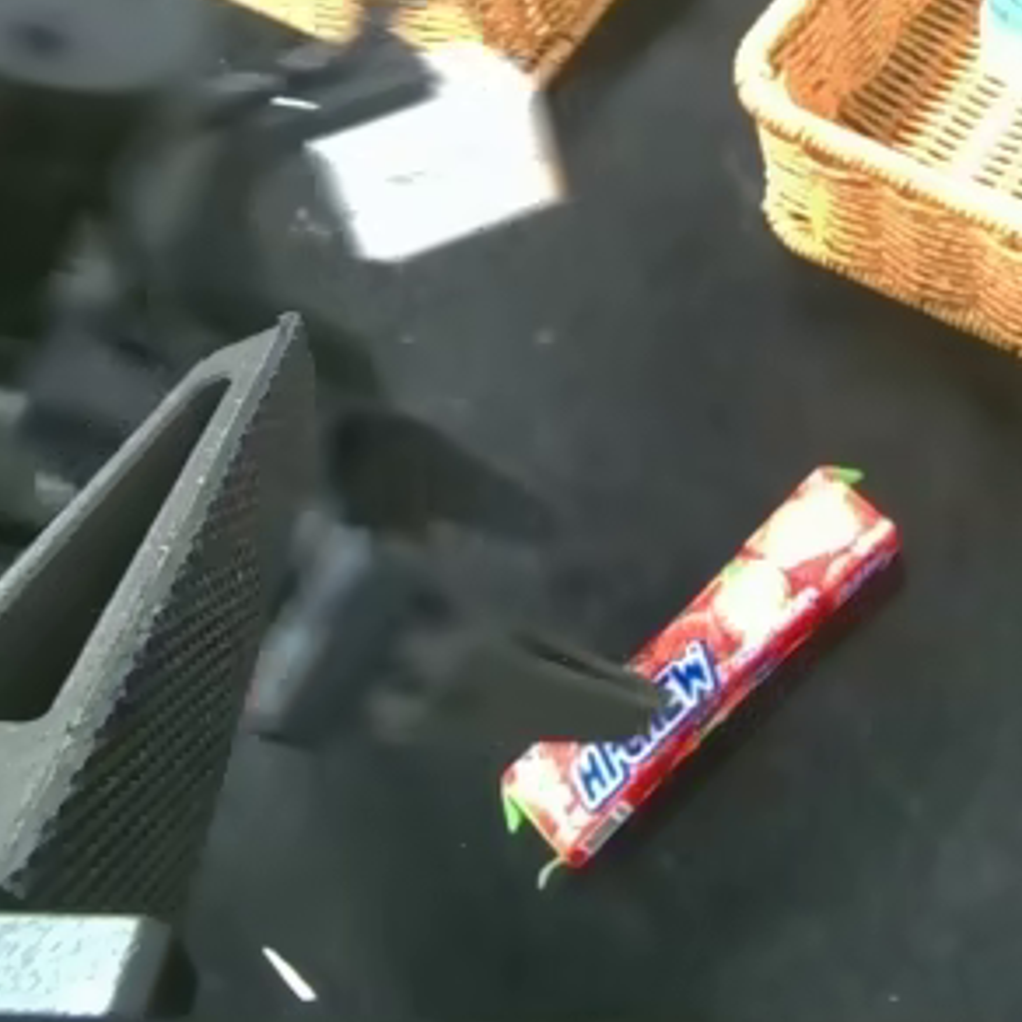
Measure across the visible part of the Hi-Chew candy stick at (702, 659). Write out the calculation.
Physical size ≈ 12.4 cm
Opposite edges: (536, 824), (862, 502)
Size in pixels = √((862 - 536)² + (824 - 502)²) = 458 px
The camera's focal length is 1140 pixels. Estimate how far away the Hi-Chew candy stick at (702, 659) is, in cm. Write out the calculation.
Distance = focal length × physical size / size in pixels = 1140 × 12.4 / 458 = 30.9 cm
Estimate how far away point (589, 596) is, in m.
0.34
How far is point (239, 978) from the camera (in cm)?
32.1
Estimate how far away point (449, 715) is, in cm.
22.7
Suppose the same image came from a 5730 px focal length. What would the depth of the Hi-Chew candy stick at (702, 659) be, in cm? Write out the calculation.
Distance = focal length × physical size / size in pixels = 5730 × 12.4 / 458 = 155.1 cm
